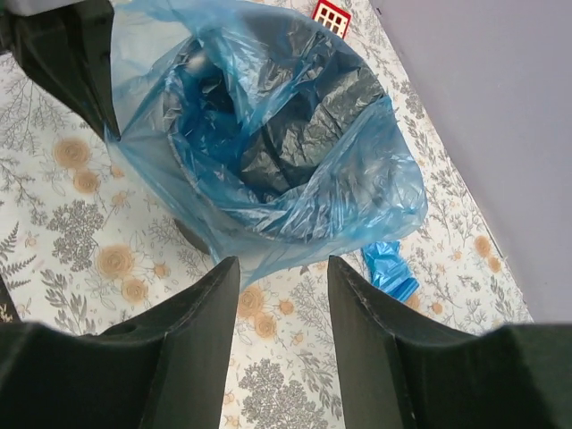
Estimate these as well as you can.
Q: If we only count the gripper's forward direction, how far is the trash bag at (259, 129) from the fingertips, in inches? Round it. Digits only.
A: 6
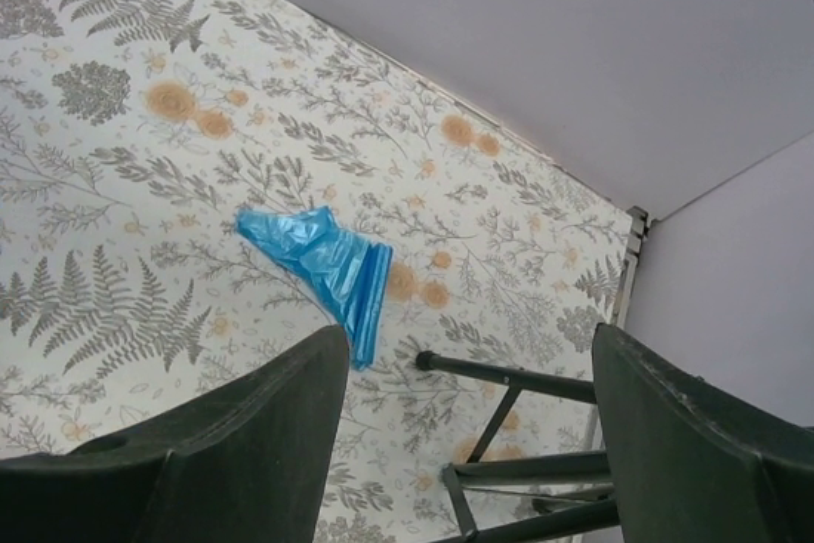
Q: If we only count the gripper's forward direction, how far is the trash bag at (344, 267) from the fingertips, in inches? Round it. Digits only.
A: 10
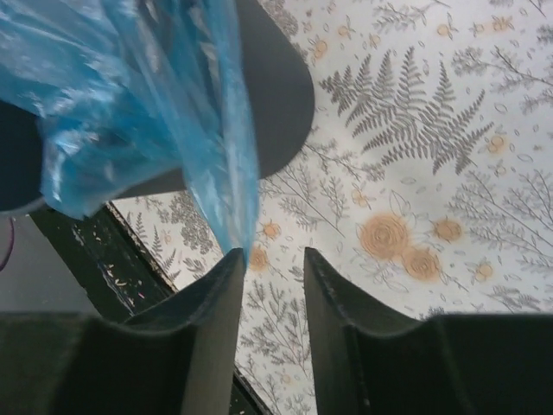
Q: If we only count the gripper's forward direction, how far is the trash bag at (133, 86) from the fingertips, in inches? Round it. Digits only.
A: 1
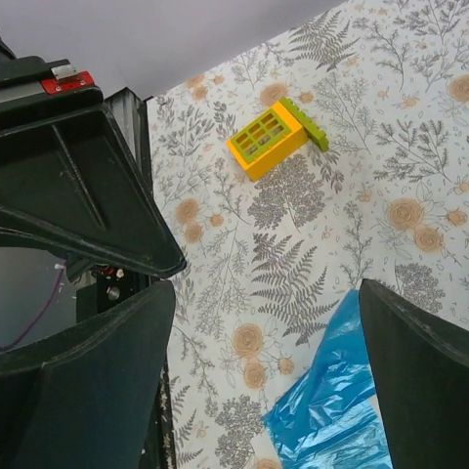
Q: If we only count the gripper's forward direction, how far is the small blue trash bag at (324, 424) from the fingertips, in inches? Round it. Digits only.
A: 1
